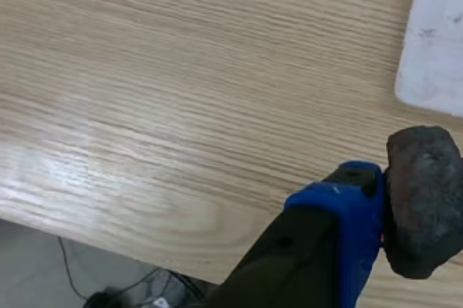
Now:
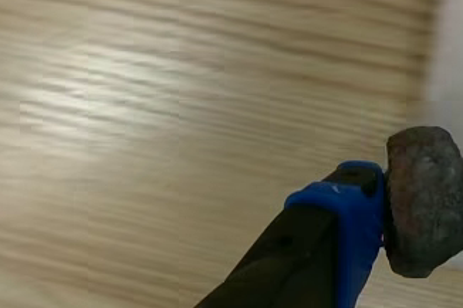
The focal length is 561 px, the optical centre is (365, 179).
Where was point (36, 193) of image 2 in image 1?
[101, 73]
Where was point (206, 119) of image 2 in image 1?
[254, 8]
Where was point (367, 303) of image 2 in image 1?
hidden
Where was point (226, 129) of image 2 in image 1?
[268, 16]
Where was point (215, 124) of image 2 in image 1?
[260, 11]
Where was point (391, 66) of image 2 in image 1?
out of view
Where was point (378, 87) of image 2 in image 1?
out of view
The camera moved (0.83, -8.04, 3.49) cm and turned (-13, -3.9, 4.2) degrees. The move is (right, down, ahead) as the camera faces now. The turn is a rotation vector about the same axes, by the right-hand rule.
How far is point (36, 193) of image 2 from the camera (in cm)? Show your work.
Match in image 1: (101, 73)
Lens distortion: small
With the camera's turn undone = (101, 73) rotated by (13, 3.9, -4.2) degrees = (119, -42)
Parallax in y = -42 - 193 = -235 px
Pixels from centre = -42 - 179 = -221 px
Depth = (focal length * move down - pixels from centre * move ahead) / parallax = (561 * (-8.04) - (-221) * 3.49) / (-235) = (-4510.44 - (-771.29)) / (-235) = -3739.15 / (-235) = 15.9 cm
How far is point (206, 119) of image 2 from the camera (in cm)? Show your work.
Match in image 1: (254, 8)
Lens distortion: small
With the camera's turn undone = (254, 8) rotated by (13, 3.9, -4.2) degrees = (266, -132)
Parallax in y = -132 - 119 = -251 px
Pixels from centre = -132 - 179 = -311 px
Depth = (focal length * move down - pixels from centre * move ahead) / parallax = (561 * (-8.04) - (-311) * 3.49) / (-251) = (-4510.44 - (-1085.39)) / (-251) = -3425.05 / (-251) = 13.6 cm
